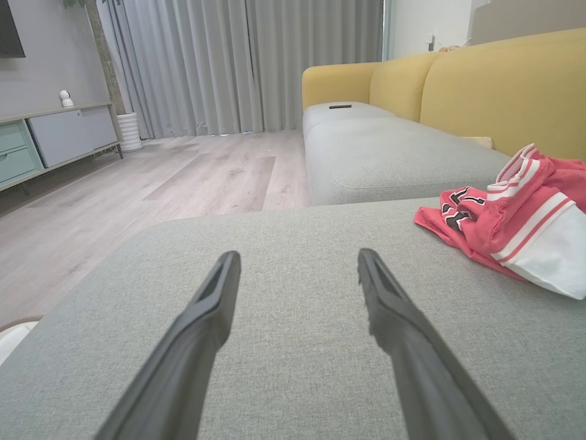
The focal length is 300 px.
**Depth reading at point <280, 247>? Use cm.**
38.5 centimetres.

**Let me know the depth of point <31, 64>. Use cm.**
226.6 centimetres.

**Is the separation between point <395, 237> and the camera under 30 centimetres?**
No.

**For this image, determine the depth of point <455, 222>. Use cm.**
35.0 centimetres.

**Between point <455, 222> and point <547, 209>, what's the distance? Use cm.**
9.2 centimetres.

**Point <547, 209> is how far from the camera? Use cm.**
27.3 centimetres.

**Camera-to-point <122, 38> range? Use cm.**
340.2 centimetres.

